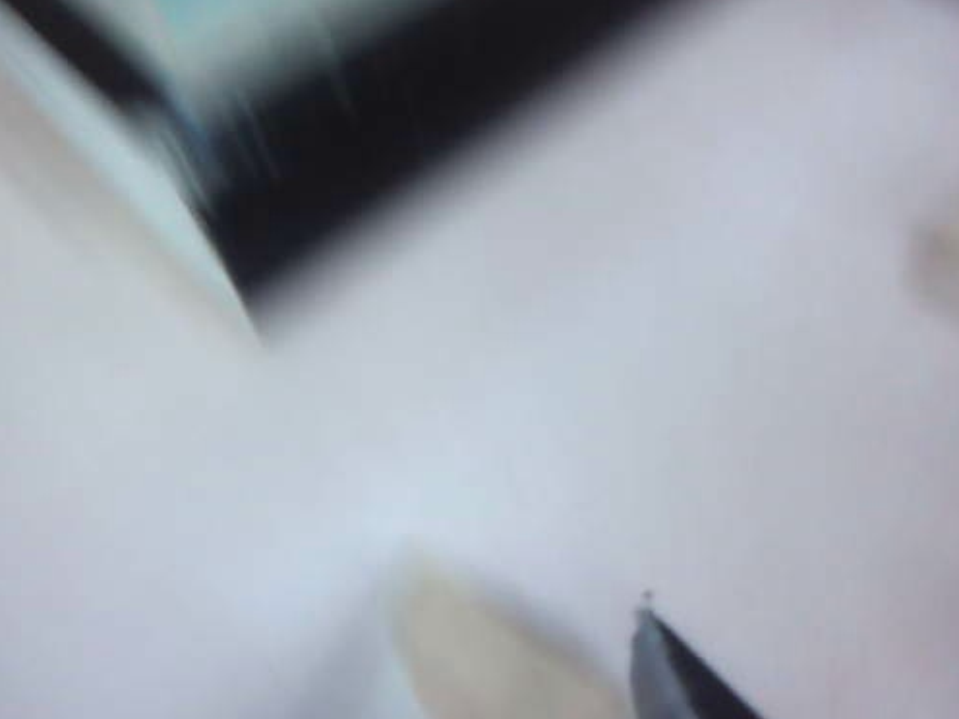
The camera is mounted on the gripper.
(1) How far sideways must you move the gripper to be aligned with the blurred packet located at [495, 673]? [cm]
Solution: 3.6 to the right
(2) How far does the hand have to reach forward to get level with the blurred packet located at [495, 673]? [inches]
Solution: 2.8
